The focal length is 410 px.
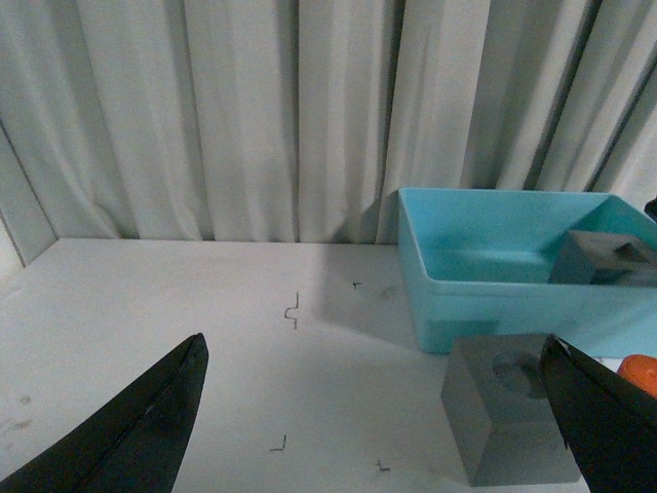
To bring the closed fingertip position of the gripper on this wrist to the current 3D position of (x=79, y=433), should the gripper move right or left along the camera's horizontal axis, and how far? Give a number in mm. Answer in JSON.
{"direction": "left", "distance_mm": 50}

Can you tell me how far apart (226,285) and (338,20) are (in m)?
0.36

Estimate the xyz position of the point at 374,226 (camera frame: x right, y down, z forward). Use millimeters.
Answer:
(72, -40, 639)

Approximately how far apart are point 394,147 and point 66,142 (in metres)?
0.45

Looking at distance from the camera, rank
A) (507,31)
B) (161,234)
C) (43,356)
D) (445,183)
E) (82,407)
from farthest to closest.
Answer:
(161,234) > (445,183) > (507,31) > (43,356) > (82,407)

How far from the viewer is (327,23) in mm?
473

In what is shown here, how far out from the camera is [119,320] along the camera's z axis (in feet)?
1.63

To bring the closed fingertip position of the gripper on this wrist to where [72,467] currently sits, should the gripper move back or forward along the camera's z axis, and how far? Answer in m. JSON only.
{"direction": "back", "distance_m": 0.041}

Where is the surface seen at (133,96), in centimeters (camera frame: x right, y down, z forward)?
(-24.8, -20.0, 52.0)

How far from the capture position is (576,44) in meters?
0.51

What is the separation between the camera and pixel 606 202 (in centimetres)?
59.4

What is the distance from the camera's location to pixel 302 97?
52.3 centimetres

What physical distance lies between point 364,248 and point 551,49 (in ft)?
1.17

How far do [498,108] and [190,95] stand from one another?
0.41 m

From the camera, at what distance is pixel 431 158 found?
568 millimetres

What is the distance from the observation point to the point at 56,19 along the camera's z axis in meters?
0.49

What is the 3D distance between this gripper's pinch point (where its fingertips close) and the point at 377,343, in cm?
38.3

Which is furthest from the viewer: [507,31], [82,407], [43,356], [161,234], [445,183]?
[161,234]

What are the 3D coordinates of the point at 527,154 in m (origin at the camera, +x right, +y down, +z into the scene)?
(0.283, -0.139, 0.579)

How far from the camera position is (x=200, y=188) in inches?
24.08

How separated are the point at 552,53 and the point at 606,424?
1.821ft

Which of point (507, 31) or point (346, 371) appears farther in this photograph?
point (507, 31)

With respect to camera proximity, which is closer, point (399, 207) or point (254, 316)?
point (254, 316)

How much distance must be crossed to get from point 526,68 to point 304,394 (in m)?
0.48

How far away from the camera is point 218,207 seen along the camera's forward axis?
619mm

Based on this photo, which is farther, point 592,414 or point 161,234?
point 161,234

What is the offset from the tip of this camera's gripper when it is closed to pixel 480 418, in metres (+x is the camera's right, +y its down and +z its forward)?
(0.107, 0.104, 0.206)
